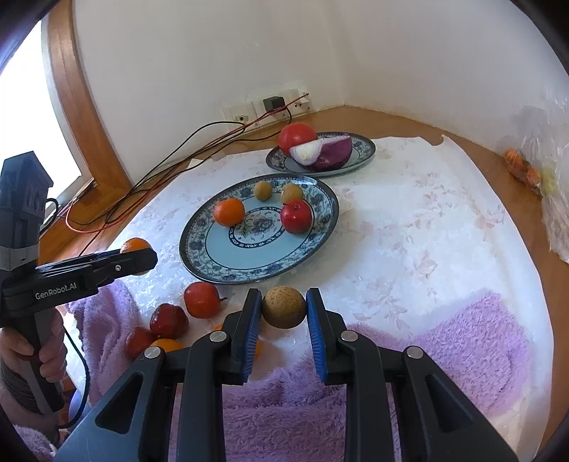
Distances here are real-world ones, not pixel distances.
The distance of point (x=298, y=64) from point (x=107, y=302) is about 747 mm.
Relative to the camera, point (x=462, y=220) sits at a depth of 171 mm.
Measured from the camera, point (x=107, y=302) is 176 mm away.
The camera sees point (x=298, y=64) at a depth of 518 mm.
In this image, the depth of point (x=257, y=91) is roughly 532 mm.
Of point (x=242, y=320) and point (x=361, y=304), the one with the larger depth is point (x=361, y=304).
